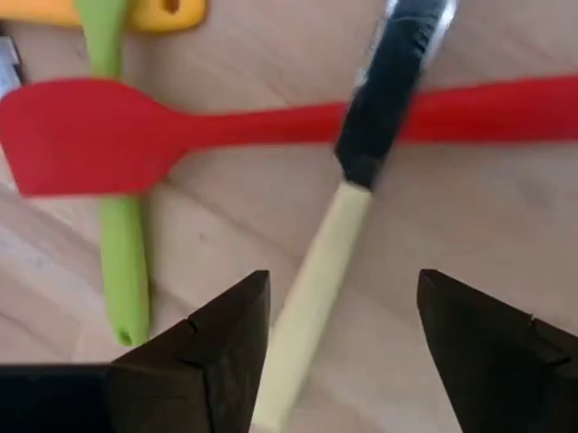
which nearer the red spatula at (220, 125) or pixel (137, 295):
The red spatula at (220, 125)
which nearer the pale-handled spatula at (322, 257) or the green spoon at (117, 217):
The pale-handled spatula
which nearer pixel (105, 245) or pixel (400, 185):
Pixel (400, 185)
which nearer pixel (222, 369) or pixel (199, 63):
Pixel (222, 369)
